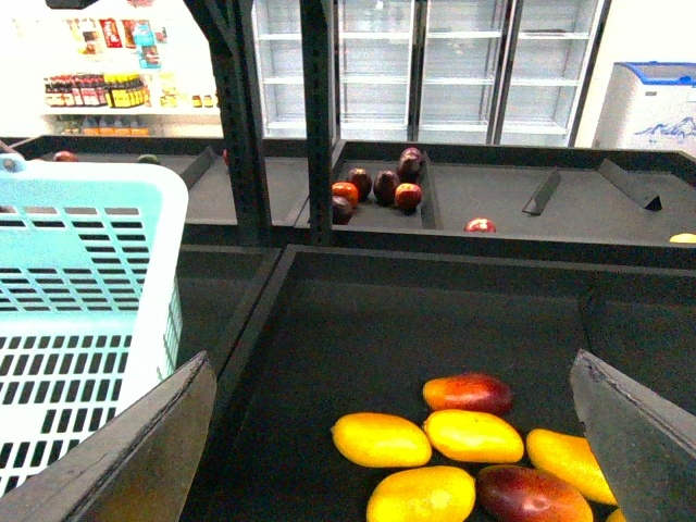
Side to side, the width of the smooth yellow mango is about 6.4 cm.
In this image, the depth of the roomy dark bin is roughly 79.3 cm.
The span of the smooth yellow mango along its longest direction is 11.7 cm.
From the viewpoint of this photo, the smooth yellow mango is 52.0 cm away.
